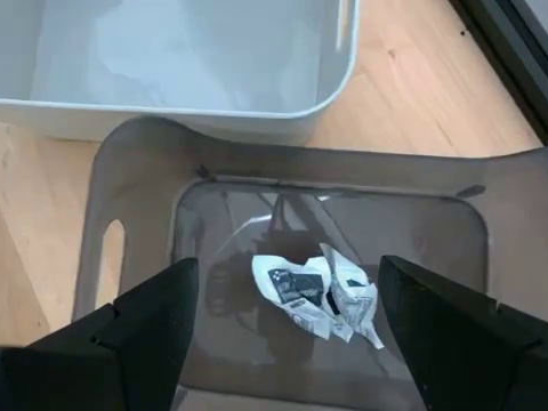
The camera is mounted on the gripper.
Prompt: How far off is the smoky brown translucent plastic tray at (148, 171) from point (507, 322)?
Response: 15.0 cm

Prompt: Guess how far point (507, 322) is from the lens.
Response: 6.8 cm

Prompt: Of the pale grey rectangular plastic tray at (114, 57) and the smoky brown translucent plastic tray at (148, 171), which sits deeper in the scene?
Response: the pale grey rectangular plastic tray

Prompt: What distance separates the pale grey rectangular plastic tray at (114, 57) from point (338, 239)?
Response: 17.6 cm

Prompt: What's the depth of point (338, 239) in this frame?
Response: 20.9 cm

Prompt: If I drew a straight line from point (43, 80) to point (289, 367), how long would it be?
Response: 22.8 cm

